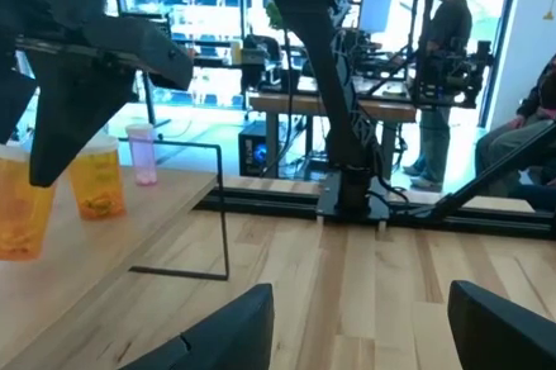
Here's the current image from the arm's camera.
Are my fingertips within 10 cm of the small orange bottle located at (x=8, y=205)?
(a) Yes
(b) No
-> b
